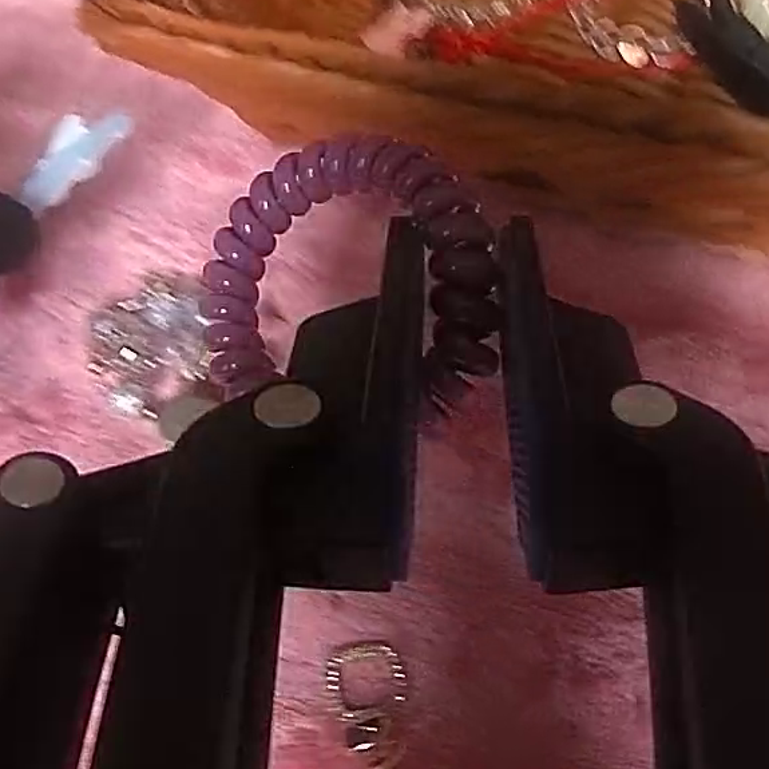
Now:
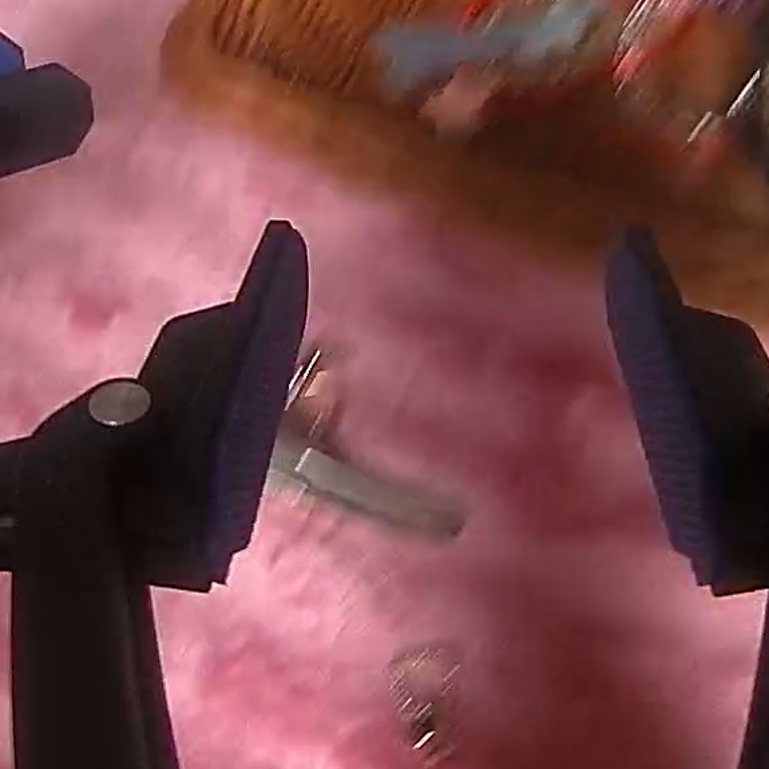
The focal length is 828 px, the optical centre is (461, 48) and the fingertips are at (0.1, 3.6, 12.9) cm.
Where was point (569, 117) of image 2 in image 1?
[518, 50]
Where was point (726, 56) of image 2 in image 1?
out of view
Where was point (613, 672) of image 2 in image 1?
[587, 664]
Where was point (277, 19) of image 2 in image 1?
out of view
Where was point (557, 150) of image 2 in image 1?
[506, 83]
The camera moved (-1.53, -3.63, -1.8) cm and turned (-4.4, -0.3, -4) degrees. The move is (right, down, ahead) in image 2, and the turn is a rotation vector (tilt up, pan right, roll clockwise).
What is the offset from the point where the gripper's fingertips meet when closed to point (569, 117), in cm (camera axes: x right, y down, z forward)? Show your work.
Same point in image 1: (518, 50)
Lens distortion: small
Without the rotation = (518, 50) rotated by (4.4, 0.3, 4) degrees = (524, -10)
Shift in y = -10 − 117 = -127 px
Pixels from centre = -10 − 48 = -58 px
Depth = (focal length × move down − pixels from centre × move ahead) ÷ shift = (828 × (-3.63) − (-58) × (-1.8)) ÷ (-127) = (-3005.64 − 104.4) ÷ (-127) = -3110.04 ÷ (-127) = 24.5 cm
Right of the camera = (x − centre x) × depth ÷ focal length = (569 − 461) × 24.5 ÷ 828 = 3.2 cm
Down from the camera = (y − centre y) × depth ÷ focal length = (117 − 48) × 24.5 ÷ 828 = 2.0 cm
From the fingertips = (right, down, depth) − fingertips = (3.2, 2.0, 24.5) − (0.1, 3.6, 12.9) = (3.1, -1.6, 11.6) cm
Between the fingers? no
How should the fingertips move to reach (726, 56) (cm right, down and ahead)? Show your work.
Same point in image 1: out of view, so can't triangulate
Depth ≈ 25.3 cm
Right of the camera ≈ 8.4 cm
Down from the camera ≈ 0.3 cm
From the fingertips = (right, down, depth) − fingertips = (8.4, 0.3, 25.3) − (0.1, 3.6, 12.9) = (8.3, -3.3, 12.4) cm
Between the fingers? no
